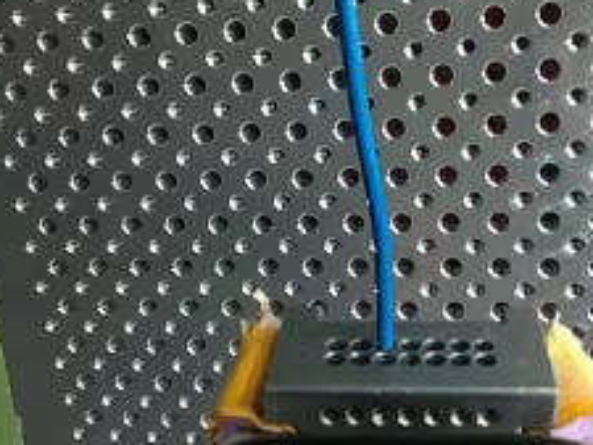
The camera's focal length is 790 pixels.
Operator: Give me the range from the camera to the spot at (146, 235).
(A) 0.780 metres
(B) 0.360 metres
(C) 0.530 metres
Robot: B
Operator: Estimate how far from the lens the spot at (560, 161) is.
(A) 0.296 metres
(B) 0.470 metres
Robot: A
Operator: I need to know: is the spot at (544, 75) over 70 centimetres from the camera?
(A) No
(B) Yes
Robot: A
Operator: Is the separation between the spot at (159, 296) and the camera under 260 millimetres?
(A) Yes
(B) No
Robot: B
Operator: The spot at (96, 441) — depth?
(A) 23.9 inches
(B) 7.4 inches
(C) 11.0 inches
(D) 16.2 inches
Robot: D
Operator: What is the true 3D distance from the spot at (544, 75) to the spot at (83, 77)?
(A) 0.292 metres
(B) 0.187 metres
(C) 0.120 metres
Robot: B
